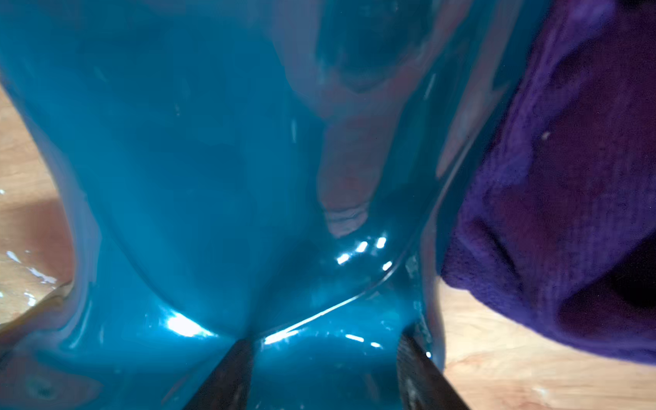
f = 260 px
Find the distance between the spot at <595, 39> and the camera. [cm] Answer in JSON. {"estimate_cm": 6.9}
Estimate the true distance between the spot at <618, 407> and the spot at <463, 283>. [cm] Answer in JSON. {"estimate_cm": 12.5}
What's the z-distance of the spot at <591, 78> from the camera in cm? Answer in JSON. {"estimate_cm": 7.1}
